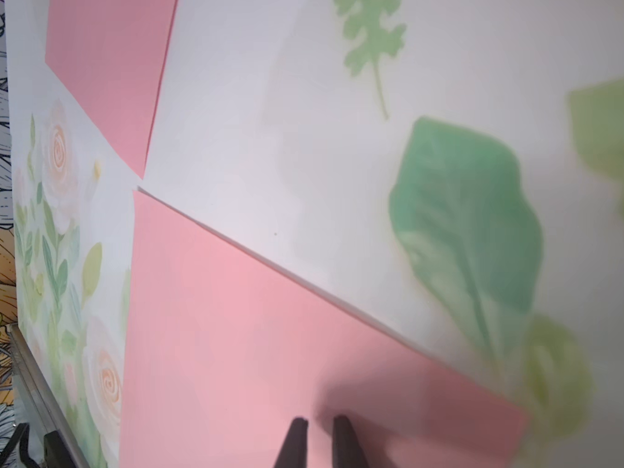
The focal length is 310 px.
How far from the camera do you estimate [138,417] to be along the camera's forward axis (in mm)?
190

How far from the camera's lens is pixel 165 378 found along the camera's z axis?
0.162 metres

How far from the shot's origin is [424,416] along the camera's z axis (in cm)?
7.7

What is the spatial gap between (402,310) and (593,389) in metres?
0.040

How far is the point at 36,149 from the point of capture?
0.987ft

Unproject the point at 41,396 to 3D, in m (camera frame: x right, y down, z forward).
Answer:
(-0.294, 0.165, 0.338)

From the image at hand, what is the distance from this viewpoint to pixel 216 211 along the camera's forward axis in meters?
0.129

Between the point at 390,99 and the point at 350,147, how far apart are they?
0.051 feet

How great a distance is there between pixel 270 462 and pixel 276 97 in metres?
0.122

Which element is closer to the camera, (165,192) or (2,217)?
(165,192)

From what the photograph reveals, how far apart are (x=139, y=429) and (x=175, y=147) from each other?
165mm

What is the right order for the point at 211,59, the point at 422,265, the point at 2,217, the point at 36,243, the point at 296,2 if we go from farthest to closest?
the point at 2,217, the point at 36,243, the point at 211,59, the point at 296,2, the point at 422,265

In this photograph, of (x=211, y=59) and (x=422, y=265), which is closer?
(x=422, y=265)

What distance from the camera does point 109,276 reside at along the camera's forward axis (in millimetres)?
206

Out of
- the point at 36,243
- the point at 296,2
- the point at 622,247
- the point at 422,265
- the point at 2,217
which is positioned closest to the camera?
the point at 622,247

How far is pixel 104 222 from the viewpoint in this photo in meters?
0.207

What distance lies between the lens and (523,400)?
0.065m

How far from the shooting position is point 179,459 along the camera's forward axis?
15.9cm

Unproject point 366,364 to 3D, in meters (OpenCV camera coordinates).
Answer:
(0.016, 0.035, 0.087)

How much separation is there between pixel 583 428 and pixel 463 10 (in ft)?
0.283

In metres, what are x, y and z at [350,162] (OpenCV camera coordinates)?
(0.011, -0.019, 0.090)

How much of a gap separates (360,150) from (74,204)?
0.251 meters

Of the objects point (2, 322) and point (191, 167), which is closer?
point (191, 167)
